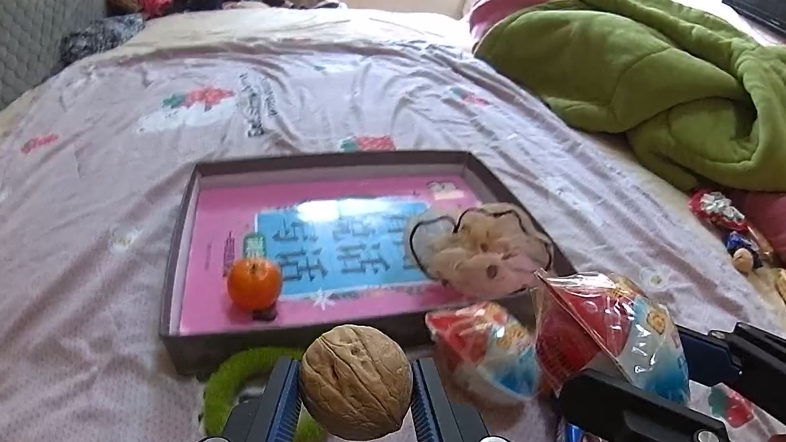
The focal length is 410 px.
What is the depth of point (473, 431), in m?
0.085
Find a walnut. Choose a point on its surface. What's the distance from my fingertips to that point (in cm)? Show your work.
Where the fingertips would meet: at (358, 370), depth ≈ 13.1 cm
Walnut: at (352, 372), depth ≈ 10.6 cm
Ahead = object depth − fingertip depth = 10.6 − 13.1 = -2.5 cm
Right of the fingertips ≈ -0.2 cm
Down from the fingertips ≈ -0.6 cm
Total distance = √(ahead² + right² + down²) = √((-2.5)² + (-0.2)² + (-0.6)²) = 2.6 cm
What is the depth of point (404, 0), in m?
2.492
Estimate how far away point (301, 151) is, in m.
0.478
